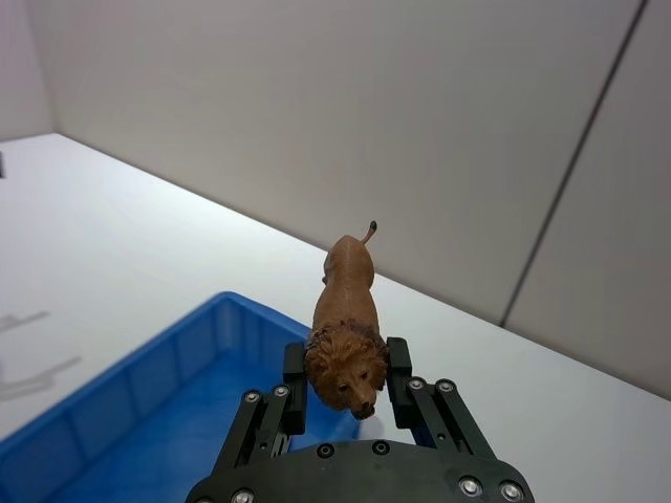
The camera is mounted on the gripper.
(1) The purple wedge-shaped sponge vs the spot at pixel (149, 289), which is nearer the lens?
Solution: not visible
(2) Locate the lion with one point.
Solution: (350, 310)
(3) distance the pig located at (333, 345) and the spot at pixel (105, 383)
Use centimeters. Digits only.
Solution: no pig in view
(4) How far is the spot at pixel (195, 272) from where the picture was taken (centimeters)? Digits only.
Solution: 53.7
